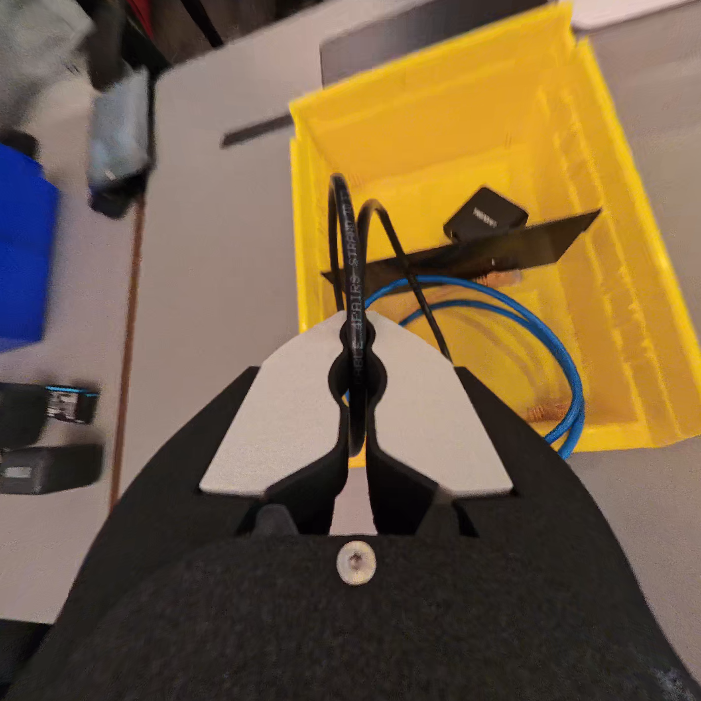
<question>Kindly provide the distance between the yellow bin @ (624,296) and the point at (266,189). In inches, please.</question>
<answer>14.7 in</answer>
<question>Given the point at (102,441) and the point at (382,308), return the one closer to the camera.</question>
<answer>The point at (382,308)</answer>
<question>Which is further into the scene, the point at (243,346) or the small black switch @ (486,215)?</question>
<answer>The point at (243,346)</answer>
